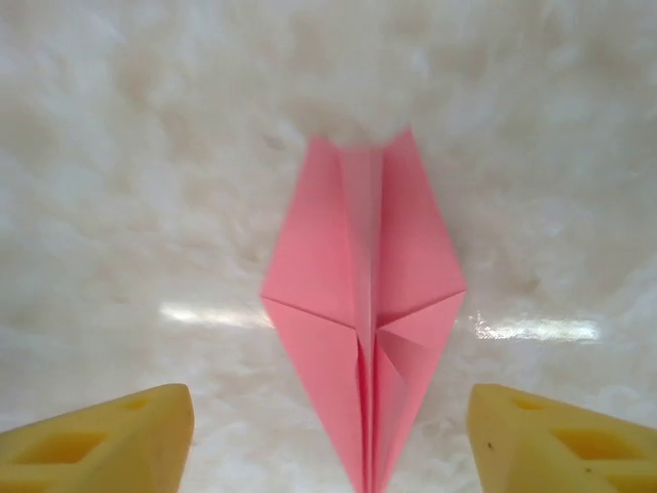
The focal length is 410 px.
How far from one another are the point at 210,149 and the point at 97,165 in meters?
0.076

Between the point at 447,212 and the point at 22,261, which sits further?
the point at 22,261

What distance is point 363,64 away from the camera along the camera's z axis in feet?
0.775

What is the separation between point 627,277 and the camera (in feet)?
0.683

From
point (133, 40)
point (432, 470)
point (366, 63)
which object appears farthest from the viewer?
point (133, 40)

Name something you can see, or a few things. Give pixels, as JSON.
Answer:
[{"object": "paper plane", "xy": [361, 318]}]

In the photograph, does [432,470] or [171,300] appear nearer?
[432,470]

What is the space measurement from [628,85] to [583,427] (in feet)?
0.736

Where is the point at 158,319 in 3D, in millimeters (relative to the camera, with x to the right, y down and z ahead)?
(-101, 41, 238)

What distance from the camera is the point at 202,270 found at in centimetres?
23.7

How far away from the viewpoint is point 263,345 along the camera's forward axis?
0.229 metres

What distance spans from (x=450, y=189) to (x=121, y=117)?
207mm

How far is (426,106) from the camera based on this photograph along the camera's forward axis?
0.230 m

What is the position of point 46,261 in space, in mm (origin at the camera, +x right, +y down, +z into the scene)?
(-177, 7, 251)

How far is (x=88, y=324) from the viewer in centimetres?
24.4

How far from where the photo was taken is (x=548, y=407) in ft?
0.250

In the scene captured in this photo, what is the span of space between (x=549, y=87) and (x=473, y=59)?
0.147 ft

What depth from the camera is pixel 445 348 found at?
216 mm
